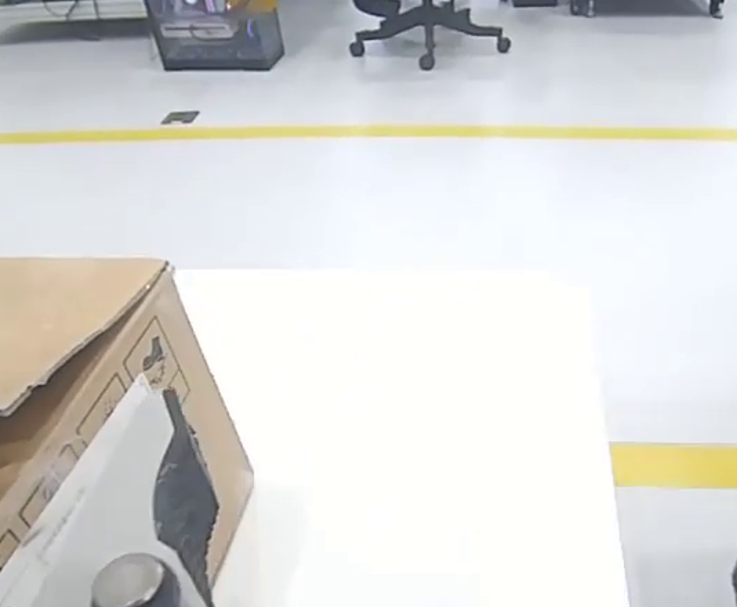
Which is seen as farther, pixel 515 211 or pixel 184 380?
pixel 515 211

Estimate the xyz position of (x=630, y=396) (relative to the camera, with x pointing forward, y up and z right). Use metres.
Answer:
(1.260, -0.189, 0.505)

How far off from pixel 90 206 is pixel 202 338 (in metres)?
1.747

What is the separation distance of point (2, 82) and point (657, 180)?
2.699 m

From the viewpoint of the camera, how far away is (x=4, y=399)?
0.818ft

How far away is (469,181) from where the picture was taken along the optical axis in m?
2.050

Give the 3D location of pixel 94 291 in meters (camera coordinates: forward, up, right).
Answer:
(0.322, 0.003, -0.123)

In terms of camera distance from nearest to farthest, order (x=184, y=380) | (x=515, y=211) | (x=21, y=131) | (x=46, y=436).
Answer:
(x=46, y=436)
(x=184, y=380)
(x=515, y=211)
(x=21, y=131)

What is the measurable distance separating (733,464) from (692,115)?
163.8 centimetres

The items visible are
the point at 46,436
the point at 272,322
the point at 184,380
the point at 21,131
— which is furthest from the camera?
the point at 21,131

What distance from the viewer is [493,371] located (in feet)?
1.574

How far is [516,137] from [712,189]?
688 millimetres

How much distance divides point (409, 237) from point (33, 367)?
5.177 feet

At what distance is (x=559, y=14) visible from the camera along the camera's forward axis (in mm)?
3325

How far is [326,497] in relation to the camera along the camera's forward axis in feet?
1.361

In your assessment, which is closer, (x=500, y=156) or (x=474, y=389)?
(x=474, y=389)

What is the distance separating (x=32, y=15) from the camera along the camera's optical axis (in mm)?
3413

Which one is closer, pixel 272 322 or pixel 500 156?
pixel 272 322

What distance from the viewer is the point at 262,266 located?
70.26 inches

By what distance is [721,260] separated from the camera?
1593 millimetres

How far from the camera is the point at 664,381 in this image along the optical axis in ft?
4.193

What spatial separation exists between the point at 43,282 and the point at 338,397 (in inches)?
8.16

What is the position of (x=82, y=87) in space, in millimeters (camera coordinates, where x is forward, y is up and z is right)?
(2967, 849, -1153)
